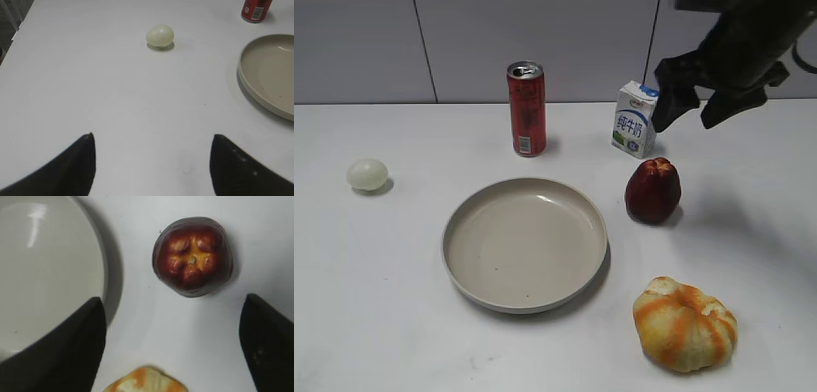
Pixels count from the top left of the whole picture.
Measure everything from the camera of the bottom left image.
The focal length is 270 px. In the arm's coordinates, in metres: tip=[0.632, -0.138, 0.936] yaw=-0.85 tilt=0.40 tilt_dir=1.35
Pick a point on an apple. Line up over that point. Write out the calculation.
Apple: pixel (192, 256)
Where the gripper would land: (197, 285)
Offset right in the image ≈ -0.004 m
Offset up in the image ≈ 0.021 m
Image right, in the arm's axes = (cos(yaw), sin(yaw)) = (cos(-0.85), sin(-0.85)) = (0.660, -0.751)
Image up, in the arm's axes = (-sin(yaw), cos(yaw)) = (0.751, 0.660)
Move = offset right × image right + offset up × image up = -0.004 × (0.660, -0.751) + 0.021 × (0.751, 0.660) = (0.013, 0.017) m
Goal = tip + move = (0.632, -0.138) + (0.013, 0.017) = (0.645, -0.121) m
Distance to move = √(0.013² + 0.017²) = 0.021 m
Lined up to begin with (within 0.02 m)? 0.021 ≥ 0.02, so no
